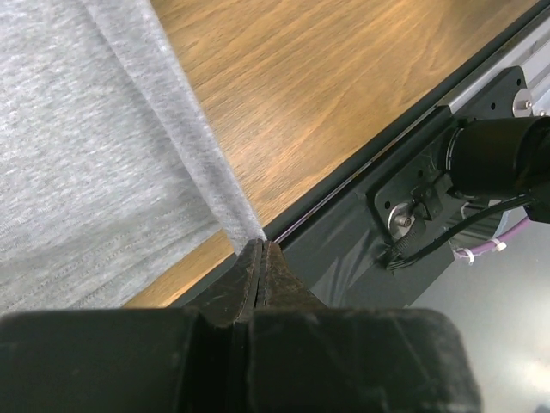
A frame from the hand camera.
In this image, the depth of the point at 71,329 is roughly 3cm.
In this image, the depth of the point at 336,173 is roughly 24cm.
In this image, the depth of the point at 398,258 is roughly 27cm.
